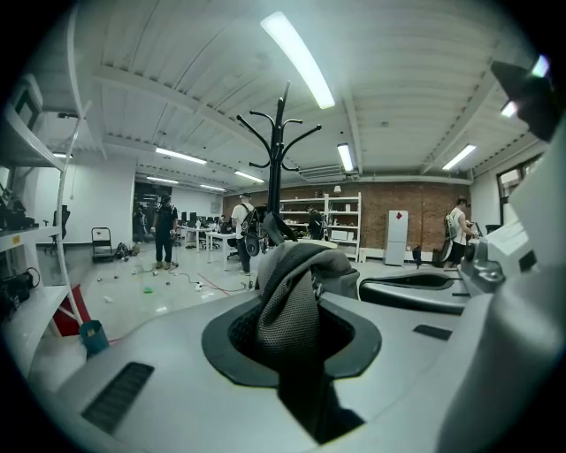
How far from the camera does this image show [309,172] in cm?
376.5

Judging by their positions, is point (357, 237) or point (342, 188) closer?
point (357, 237)

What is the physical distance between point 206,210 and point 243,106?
3819 millimetres

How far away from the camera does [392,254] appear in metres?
2.81

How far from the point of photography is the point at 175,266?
2.27m

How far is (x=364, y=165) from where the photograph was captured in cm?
307.3

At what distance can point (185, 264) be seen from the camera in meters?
2.46

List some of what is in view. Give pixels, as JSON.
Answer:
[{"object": "mesh-backed shoulder strap", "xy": [287, 305]}]

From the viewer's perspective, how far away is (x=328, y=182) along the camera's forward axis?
3.95 m

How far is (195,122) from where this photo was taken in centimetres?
169.6

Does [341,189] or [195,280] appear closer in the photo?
[195,280]

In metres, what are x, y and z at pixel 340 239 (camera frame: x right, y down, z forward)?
(1.475, 0.371, 3.426)

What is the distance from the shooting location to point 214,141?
2.35 m

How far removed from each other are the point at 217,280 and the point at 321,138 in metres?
3.24

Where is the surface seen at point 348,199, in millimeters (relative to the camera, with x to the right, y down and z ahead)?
(1734, -711, 3395)

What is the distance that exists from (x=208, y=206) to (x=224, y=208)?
583 mm

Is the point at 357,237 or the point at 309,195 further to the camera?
the point at 309,195

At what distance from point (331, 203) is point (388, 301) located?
3906 millimetres
